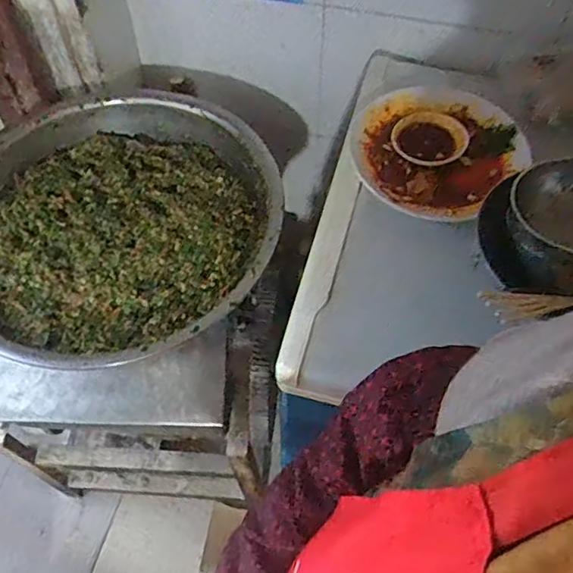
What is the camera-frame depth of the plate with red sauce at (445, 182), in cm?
69.3
